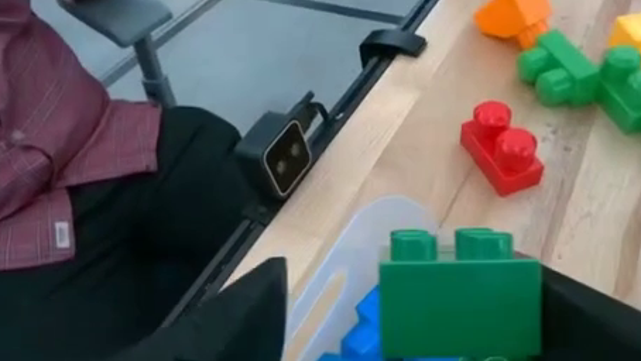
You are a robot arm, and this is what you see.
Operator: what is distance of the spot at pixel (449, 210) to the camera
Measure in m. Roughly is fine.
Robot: Roughly 0.31 metres from the viewpoint.
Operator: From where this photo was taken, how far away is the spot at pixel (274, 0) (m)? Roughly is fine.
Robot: The spot at pixel (274, 0) sits about 2.25 metres away.
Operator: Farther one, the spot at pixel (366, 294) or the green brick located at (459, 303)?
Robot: The spot at pixel (366, 294) is deeper.
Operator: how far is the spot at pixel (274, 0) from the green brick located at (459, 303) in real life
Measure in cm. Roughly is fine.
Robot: Around 235 centimetres.
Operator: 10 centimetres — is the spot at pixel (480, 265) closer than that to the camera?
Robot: Yes
